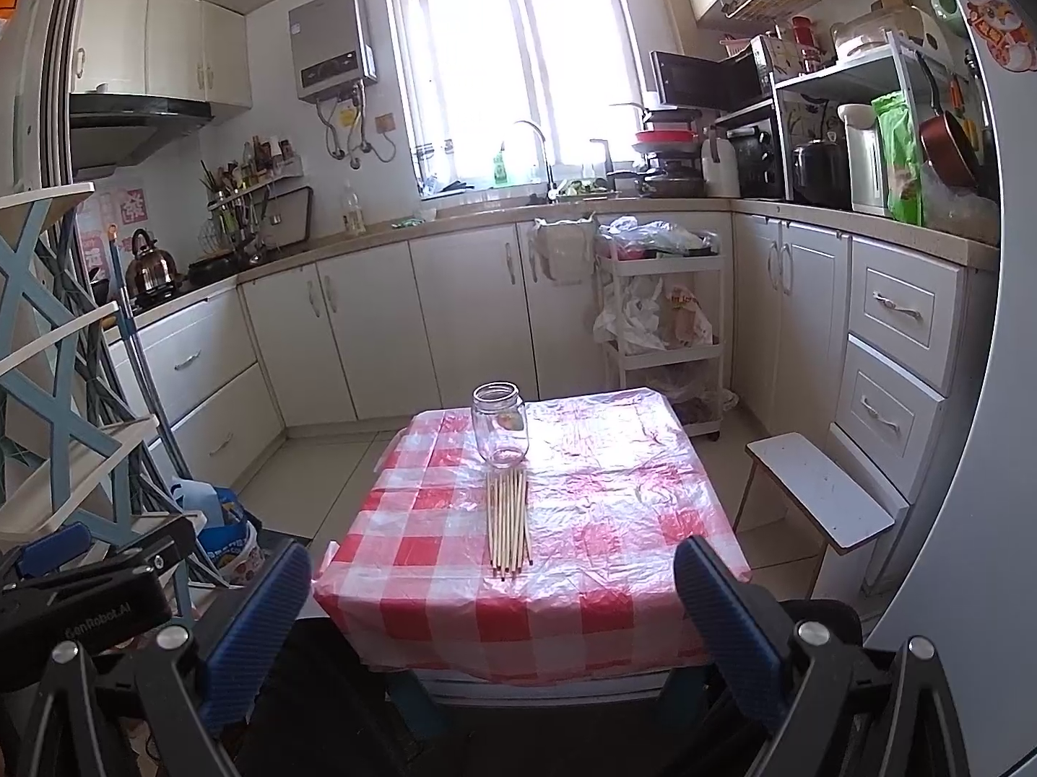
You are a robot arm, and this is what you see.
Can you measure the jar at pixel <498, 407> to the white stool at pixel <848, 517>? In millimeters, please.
696 millimeters
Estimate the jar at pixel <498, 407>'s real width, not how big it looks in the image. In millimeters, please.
83 millimeters
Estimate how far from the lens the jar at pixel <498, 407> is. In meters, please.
0.653 meters
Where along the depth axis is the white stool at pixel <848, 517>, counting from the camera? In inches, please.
24.8 inches
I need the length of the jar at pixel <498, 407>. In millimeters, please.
133 millimeters
